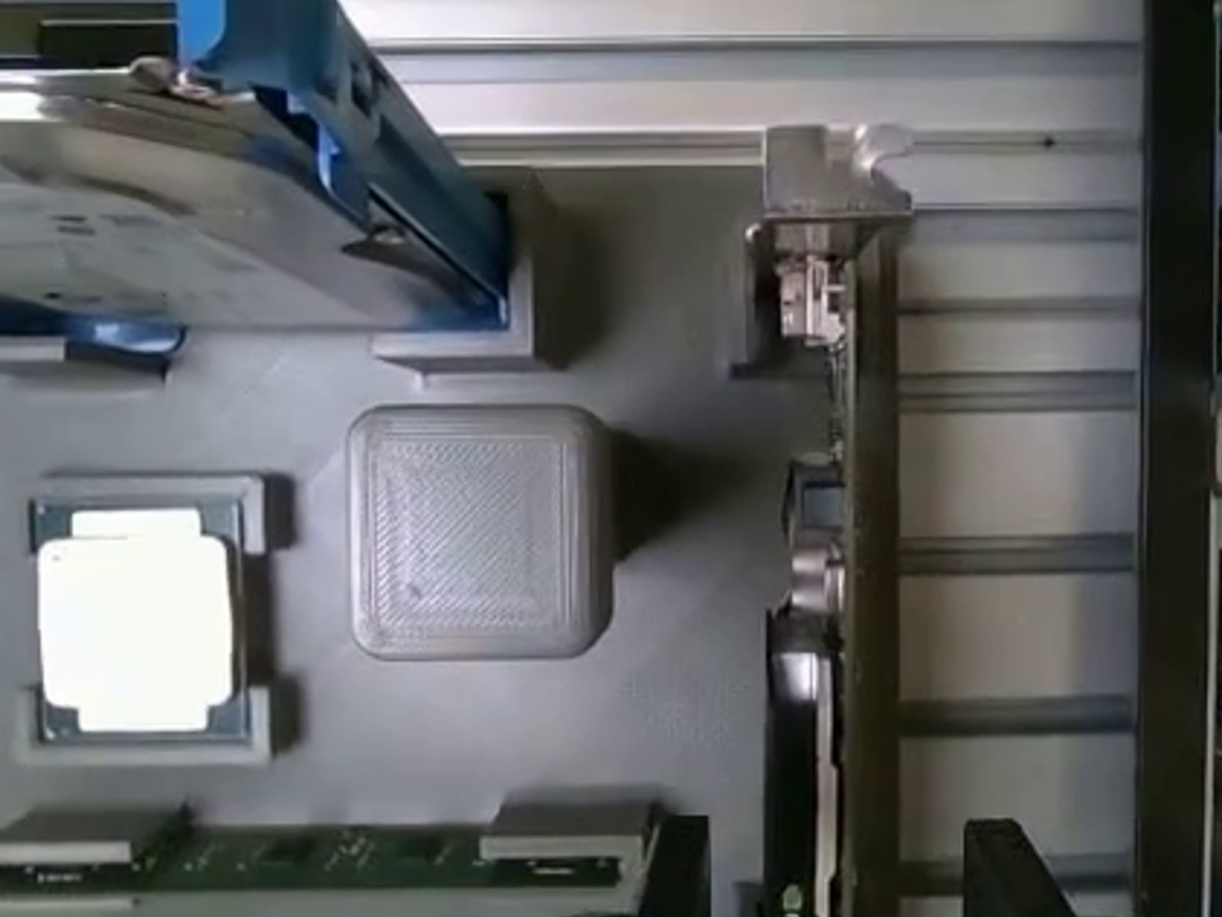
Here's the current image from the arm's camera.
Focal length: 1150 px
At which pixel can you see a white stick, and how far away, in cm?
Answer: can't see any white stick
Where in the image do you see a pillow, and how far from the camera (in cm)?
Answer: not visible
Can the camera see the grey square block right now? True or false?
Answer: true
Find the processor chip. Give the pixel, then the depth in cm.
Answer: [149, 619], 25cm
